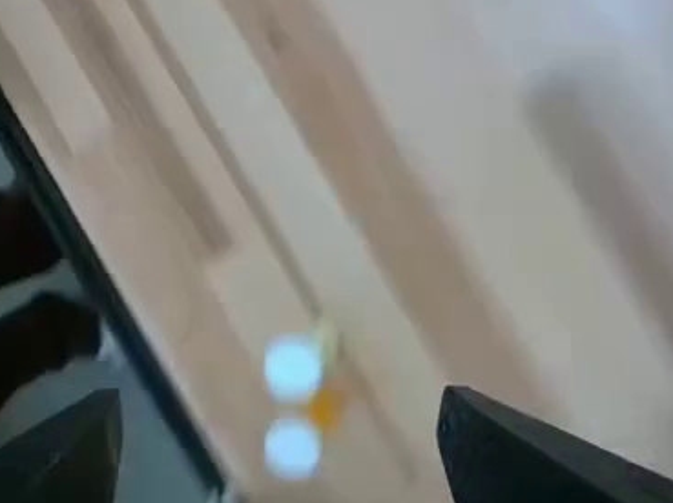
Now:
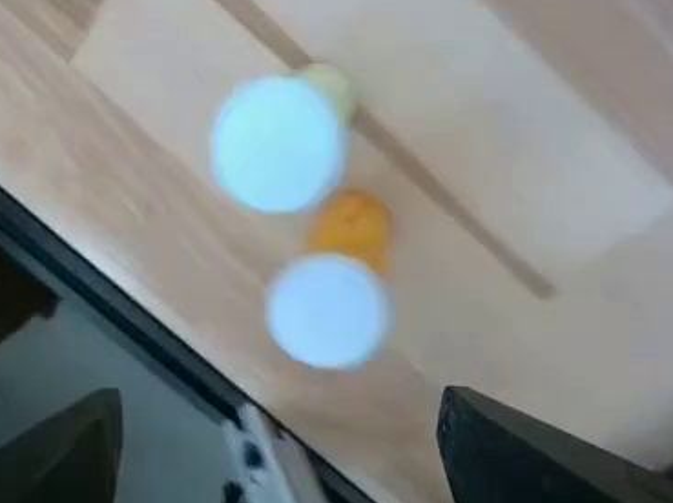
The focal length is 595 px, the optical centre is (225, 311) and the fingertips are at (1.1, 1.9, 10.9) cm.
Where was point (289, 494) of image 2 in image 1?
out of view
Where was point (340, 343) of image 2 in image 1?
[295, 470]
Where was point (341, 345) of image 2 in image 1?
[296, 471]
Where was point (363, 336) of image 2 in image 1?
[308, 469]
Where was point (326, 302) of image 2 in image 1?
[296, 444]
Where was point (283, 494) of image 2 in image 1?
out of view
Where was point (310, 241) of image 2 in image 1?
[296, 409]
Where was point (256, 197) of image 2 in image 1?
[280, 386]
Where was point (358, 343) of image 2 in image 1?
[304, 472]
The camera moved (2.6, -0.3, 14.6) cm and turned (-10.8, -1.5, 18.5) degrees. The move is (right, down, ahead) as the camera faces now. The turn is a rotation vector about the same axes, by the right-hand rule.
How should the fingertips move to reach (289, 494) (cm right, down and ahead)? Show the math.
In image 1: out of view, so can't triangulate
Depth: about 21.2 cm
Right of the camera = (x - centre x) * depth / focal length = (289 - 225) * 21.2 / 595 = 2.3 cm
Down from the camera = (y - centre y) * depth / focal length = (494 - 311) * 21.2 / 595 = 6.5 cm
Offset = (right, down, depth) - fingertips = (2.3, 6.5, 21.2) - (1.1, 1.9, 10.9) = (1.2, 4.6, 10.3) cm
Would the fingertips close on that exact spot? no
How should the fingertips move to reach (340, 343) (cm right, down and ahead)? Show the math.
In image 1: (295, 470)
Lens distortion: small, but there's too little parallax to triangulate reliably
Depth: about 12.7 cm
Right of the camera = (x - centre x) * depth / focal length = (340 - 225) * 12.7 / 595 = 2.5 cm
Down from the camera = (y - centre y) * depth / focal length = (343 - 311) * 12.7 / 595 = 0.7 cm
Offset = (right, down, depth) - fingertips = (2.5, 0.7, 12.7) - (1.1, 1.9, 10.9) = (1.4, -1.2, 1.8) cm
Would the fingertips close on that exact spot? no
